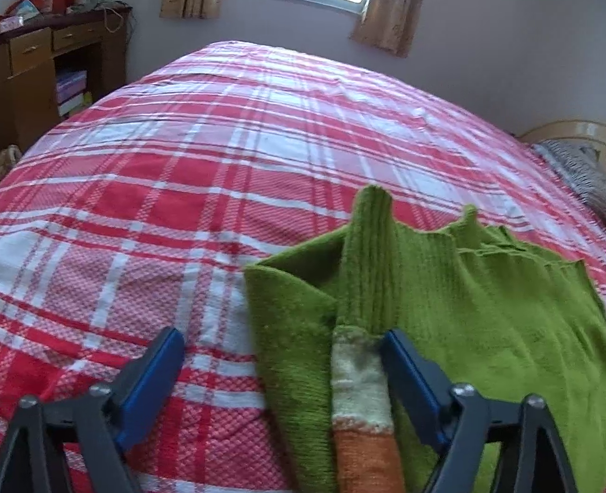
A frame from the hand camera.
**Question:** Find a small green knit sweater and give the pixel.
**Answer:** (x=475, y=305)

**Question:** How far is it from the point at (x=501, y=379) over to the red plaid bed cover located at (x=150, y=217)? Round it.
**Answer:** 0.22 metres.

